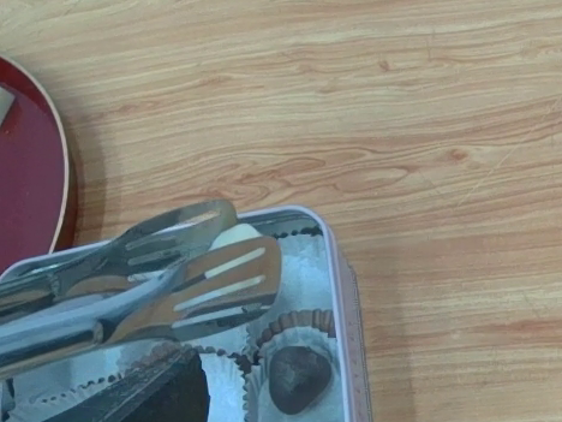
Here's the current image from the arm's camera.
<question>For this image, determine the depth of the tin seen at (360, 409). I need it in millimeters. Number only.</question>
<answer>365</answer>
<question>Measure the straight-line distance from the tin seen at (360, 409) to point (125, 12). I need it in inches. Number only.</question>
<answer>14.0</answer>
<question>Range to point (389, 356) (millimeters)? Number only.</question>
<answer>403</answer>
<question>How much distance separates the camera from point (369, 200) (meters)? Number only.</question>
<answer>0.453</answer>
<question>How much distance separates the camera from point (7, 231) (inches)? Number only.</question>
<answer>20.3</answer>
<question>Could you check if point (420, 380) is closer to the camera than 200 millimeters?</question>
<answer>No.</answer>
